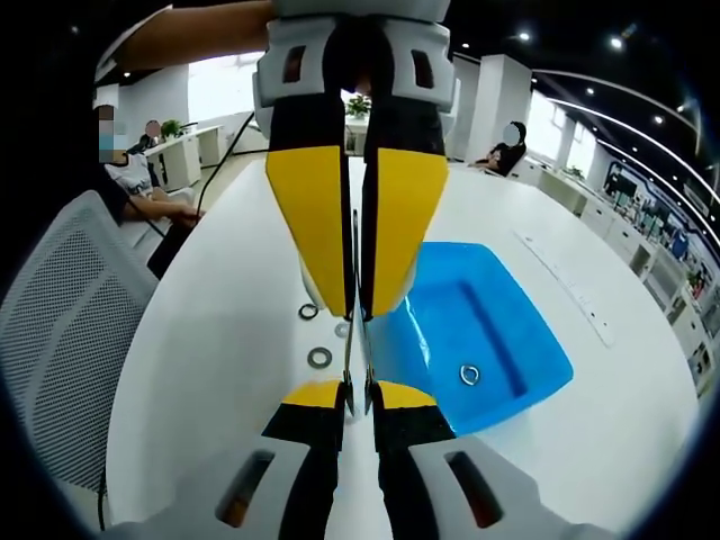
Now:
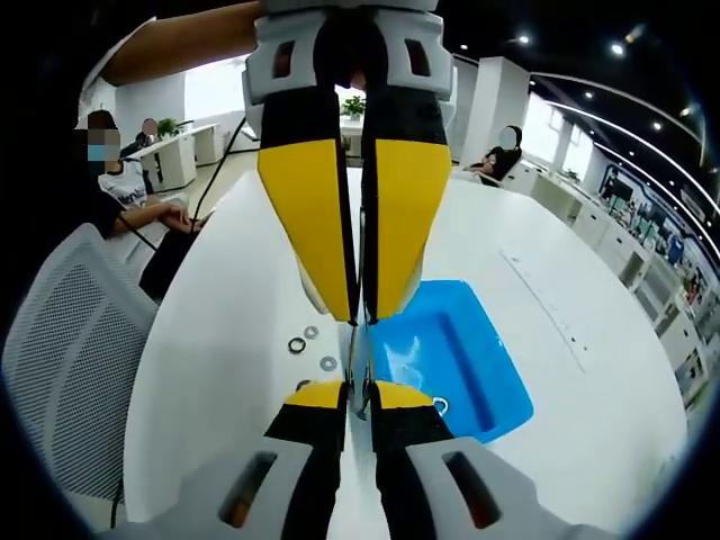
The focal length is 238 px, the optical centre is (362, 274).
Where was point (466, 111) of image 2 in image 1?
[469, 110]
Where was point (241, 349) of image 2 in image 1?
[246, 317]
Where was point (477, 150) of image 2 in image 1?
[481, 146]
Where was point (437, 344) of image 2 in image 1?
[460, 312]
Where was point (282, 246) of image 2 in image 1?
hidden
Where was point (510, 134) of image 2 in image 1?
[513, 130]
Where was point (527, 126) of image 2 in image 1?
[530, 124]
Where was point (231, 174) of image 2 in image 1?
[236, 175]
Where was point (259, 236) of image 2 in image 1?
[268, 213]
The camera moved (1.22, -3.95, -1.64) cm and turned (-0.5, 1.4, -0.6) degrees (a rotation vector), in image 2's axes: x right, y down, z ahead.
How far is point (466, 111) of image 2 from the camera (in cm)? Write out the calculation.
In image 1: (469, 110)
Lens distortion: too large to triangulate
Estimated depth: about 346.0 cm
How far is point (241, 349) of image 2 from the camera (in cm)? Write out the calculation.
In image 1: (246, 317)
Lens distortion: too large to triangulate
Estimated depth: about 21.2 cm
